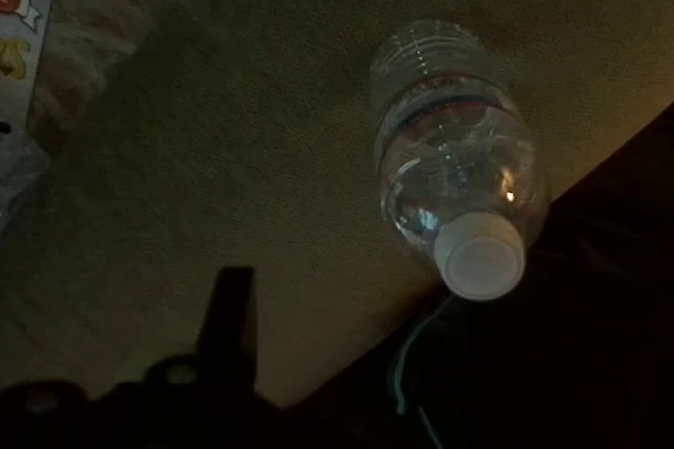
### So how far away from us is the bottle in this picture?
29 cm.

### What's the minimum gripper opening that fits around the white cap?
3 cm.

